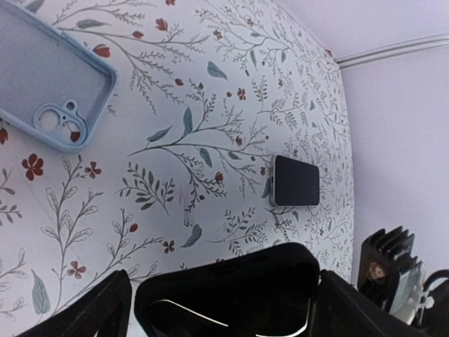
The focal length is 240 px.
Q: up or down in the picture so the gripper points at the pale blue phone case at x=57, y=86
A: Nudge it up.
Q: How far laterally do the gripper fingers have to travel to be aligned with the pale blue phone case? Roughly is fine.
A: 5 inches left or so.
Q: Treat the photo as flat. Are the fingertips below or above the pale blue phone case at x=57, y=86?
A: In the photo, the fingertips are below the pale blue phone case at x=57, y=86.
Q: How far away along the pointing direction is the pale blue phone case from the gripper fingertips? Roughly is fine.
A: The pale blue phone case is 3 inches ahead.
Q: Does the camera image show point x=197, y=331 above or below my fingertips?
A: In the camera image, point x=197, y=331 is below the fingertips.
